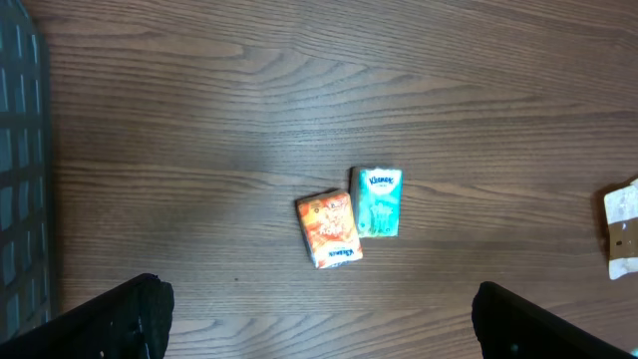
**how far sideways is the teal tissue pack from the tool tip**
right 57 millimeters

